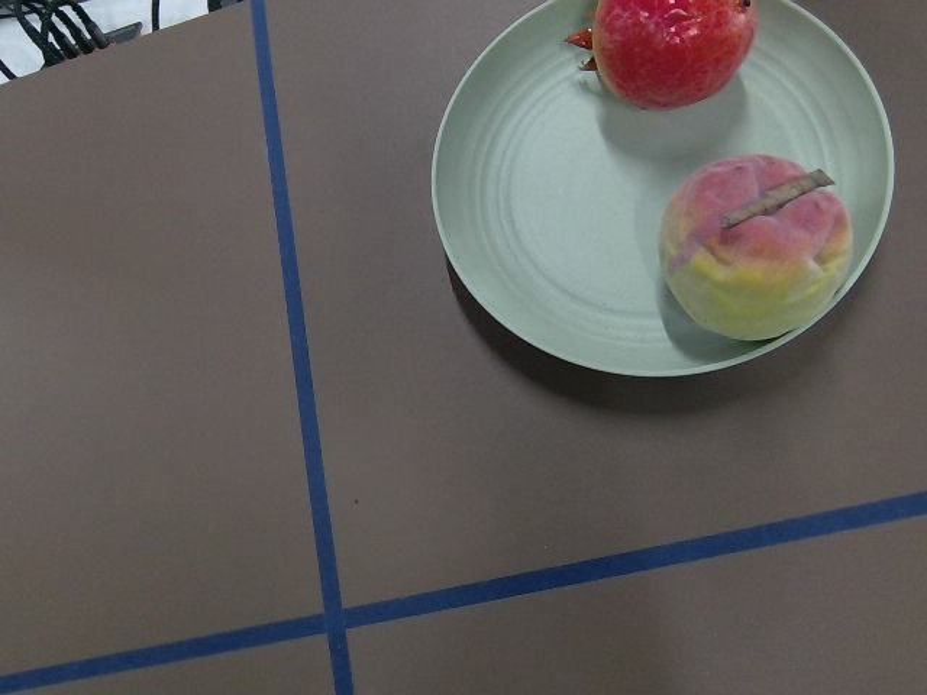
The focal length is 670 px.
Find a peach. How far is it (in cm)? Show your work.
Position in the image: (755, 278)
Opposite edges: (679, 187), (824, 307)
Size in the image = √((824 − 679)² + (307 − 187)²) = 188 px
Actual size ≈ 8.1 cm
Distance = focal length × actual size / size in the image = 670 × 8.1 / 188 = 28.9 cm
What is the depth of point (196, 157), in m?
0.433
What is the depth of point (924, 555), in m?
0.303
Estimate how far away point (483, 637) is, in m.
0.332
